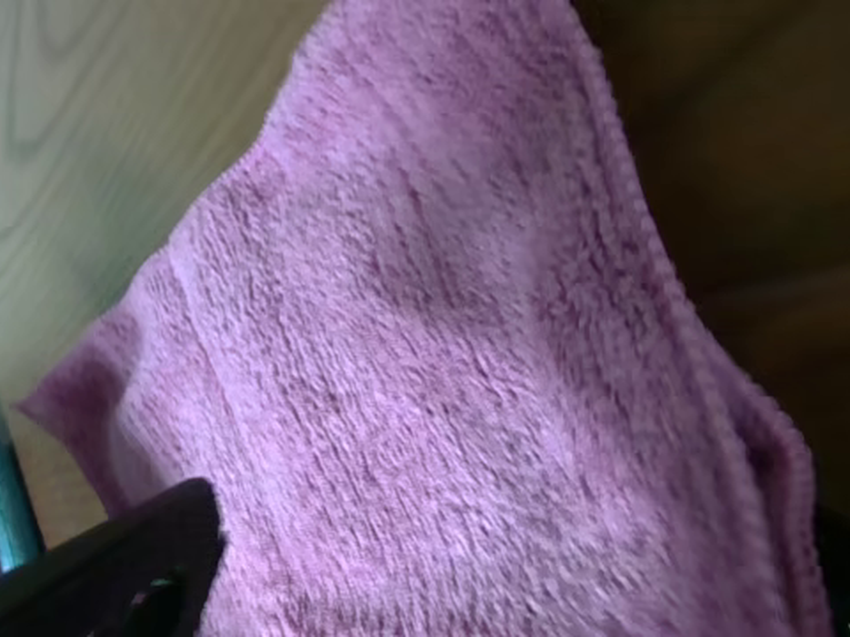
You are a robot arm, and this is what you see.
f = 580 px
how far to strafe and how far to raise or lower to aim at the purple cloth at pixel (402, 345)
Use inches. 0.8 inches left, 0.4 inches up
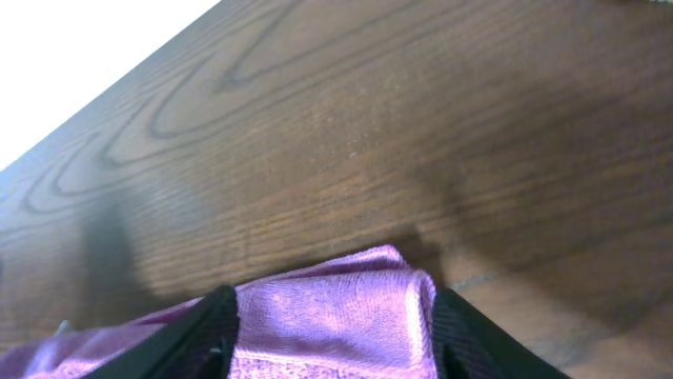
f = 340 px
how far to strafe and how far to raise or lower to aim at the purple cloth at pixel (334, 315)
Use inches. 0.0 inches right, 2.0 inches down
